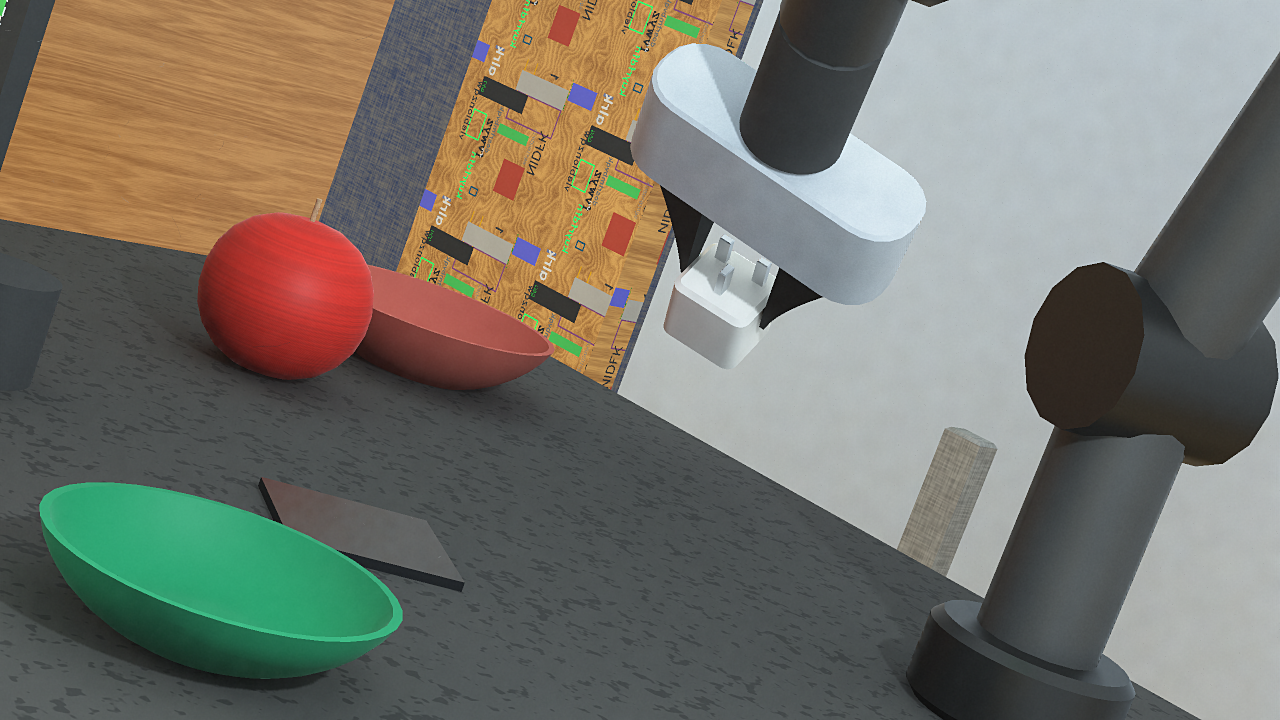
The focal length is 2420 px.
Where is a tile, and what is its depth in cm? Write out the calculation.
Location: (364, 533)
Edge pixels: (269, 510), (448, 557)
Size in the image = √((448 - 269)² + (557 - 510)²) = 185 px
Physical size ≈ 6.8 cm
Depth = focal length × physical size / size in the image = 2420 × 6.8 / 185 = 89.0 cm
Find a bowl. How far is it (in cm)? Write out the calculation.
Location: (214, 580)
Edge pixels: (43, 530), (380, 643)
Size in the image = √((380 - 43)² + (643 - 530)²) = 355 px
Physical size ≈ 10.0 cm
Depth = focal length × physical size / size in the image = 2420 × 10.0 / 355 = 68.2 cm
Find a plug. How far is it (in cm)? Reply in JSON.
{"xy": [720, 304], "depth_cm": 117.3}
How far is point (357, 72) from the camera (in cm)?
148.7
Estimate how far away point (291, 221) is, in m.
1.05
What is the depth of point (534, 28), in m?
2.68
